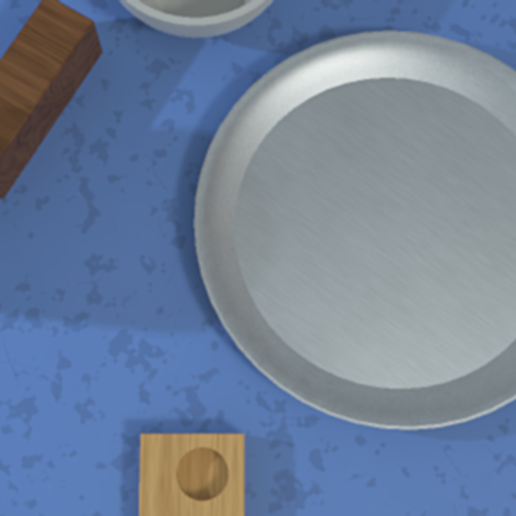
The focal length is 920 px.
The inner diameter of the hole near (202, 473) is 2 cm.
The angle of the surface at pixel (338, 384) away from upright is 68 deg.
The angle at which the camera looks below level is 78 deg.
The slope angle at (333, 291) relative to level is 0 deg.
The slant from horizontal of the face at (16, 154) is 90 deg.
